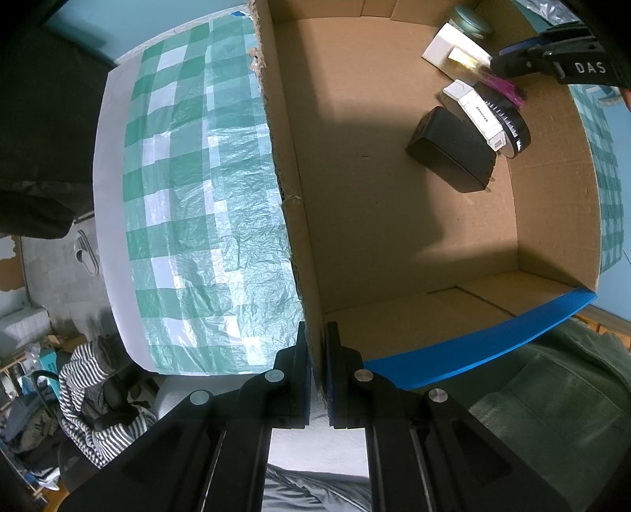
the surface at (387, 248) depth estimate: 19 cm
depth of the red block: Not found
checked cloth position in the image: (189, 197)
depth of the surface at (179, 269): 19 cm
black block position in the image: (450, 150)
